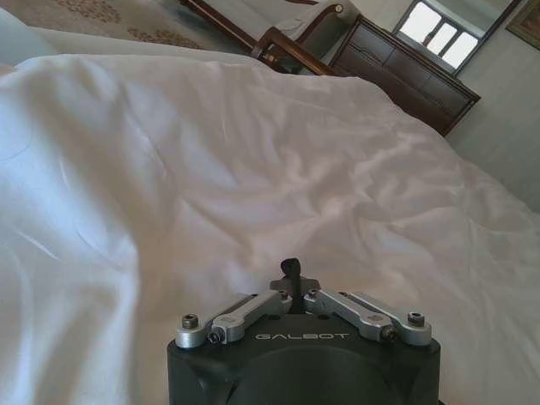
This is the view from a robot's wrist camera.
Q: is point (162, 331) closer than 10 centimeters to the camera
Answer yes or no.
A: No
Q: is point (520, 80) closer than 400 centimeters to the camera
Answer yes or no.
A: Yes
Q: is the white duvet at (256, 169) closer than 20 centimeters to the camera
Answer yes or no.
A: No
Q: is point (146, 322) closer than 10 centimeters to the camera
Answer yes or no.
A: No
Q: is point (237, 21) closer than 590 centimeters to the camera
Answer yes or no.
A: Yes
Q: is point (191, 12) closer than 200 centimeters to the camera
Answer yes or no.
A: No
